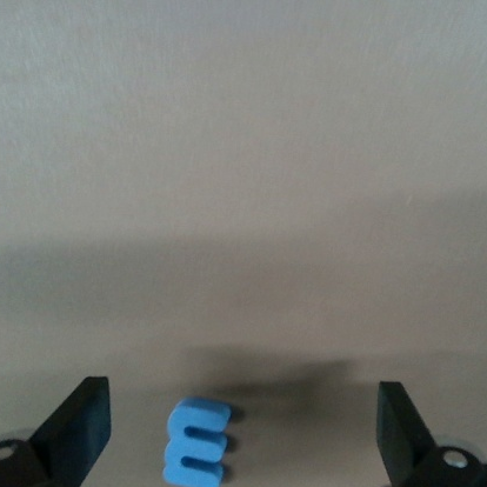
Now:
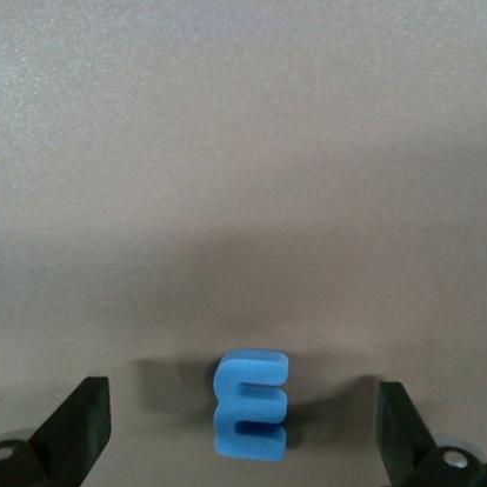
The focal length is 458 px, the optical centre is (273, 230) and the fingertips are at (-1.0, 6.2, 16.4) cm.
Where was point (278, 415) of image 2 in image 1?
[217, 455]
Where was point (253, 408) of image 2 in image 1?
[197, 448]
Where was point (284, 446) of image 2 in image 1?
[219, 481]
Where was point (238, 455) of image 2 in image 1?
[181, 484]
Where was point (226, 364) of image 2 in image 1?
[180, 409]
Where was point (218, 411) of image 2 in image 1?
[169, 446]
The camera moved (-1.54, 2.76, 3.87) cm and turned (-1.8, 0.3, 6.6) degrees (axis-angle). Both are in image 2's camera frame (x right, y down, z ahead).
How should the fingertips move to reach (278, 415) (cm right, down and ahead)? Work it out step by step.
Same point in image 1: (217, 455)
Lens distortion: small
Corrected for the turn = (217, 455) rotated by (1.8, -0.3, -6.6) degrees = (240, 443)
Shift in x = 240 − 278 = -38 px
Pixels from centre = 240 − 273 = -33 px
Depth = (focal length × move right − pixels from centre × move ahead) ÷ shift = (458 × (-1.54) − (-33) × 3.87) ÷ (-38) = (-705.32 − (-127.71)) ÷ (-38) = -577.61 ÷ (-38) = 15.2 cm
Right of the camera = (x − centre x) × depth ÷ focal length = (278 − 273) × 15.2 ÷ 458 = 0.2 cm
Down from the camera = (y − centre y) × depth ÷ focal length = (415 − 230) × 15.2 ÷ 458 = 6.1 cm
From the fingertips = (right, down, depth) − fingertips = (0.2, 6.1, 15.2) − (-1.0, 6.2, 16.4) = (1.2, -0.1, -1.2) cm
Is that point where the fingertips would close? yes
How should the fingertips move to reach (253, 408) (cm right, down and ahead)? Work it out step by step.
Same point in image 1: (197, 448)
Lens distortion: small
Corrected for the turn = (197, 448) rotated by (1.8, -0.3, -6.6) degrees = (220, 438)
Shift in x = 220 − 253 = -33 px
Pixels from centre = 220 − 273 = -53 px
Depth = (focal length × move right − pixels from centre × move ahead) ÷ shift = (458 × (-1.54) − (-53) × 3.87) ÷ (-33) = (-705.32 − (-205.11)) ÷ (-33) = -500.21 ÷ (-33) = 15.2 cm
Right of the camera = (x − centre x) × depth ÷ focal length = (253 − 273) × 15.2 ÷ 458 = -0.7 cm
Down from the camera = (y − centre y) × depth ÷ focal length = (408 − 230) × 15.2 ÷ 458 = 5.9 cm
From the fingertips = (right, down, depth) − fingertips = (-0.7, 5.9, 15.2) − (-1.0, 6.2, 16.4) = (0.3, -0.3, -1.2) cm
Is that point where the fingertips would close? yes
